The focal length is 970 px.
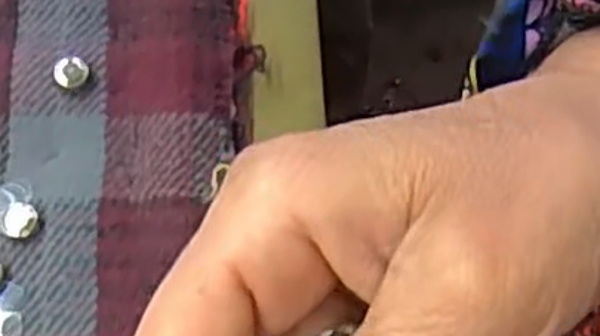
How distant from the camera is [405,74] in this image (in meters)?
1.19

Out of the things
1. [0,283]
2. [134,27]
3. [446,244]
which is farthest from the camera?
[134,27]

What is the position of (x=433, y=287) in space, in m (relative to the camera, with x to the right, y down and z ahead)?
(0.024, 0.022, 0.178)

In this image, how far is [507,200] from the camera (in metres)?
0.18

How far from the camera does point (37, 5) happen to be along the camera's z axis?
1.029 feet

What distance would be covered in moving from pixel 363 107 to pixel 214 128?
88.8 centimetres

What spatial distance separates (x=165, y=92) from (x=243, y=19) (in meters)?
0.04

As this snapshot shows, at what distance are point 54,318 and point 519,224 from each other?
140 mm

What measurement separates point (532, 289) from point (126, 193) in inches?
5.68

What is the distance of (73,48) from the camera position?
306 mm

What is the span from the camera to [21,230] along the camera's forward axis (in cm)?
27.5

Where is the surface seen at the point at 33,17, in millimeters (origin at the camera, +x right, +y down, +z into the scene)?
(-87, -49, 311)

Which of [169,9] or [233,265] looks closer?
[233,265]

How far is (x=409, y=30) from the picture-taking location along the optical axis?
1234 millimetres

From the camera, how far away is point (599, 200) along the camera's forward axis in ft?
0.62

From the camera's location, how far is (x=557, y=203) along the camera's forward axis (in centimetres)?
18.6

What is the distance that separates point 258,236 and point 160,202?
10.9cm

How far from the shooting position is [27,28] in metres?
0.31

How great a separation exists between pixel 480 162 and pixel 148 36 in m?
0.15

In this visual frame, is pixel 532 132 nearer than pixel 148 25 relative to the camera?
Yes

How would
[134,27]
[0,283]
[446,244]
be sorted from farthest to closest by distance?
[134,27] > [0,283] > [446,244]

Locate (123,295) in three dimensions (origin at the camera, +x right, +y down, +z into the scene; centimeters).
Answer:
(-4.9, 3.5, 27.1)

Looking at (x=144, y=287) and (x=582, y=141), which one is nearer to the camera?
(x=582, y=141)
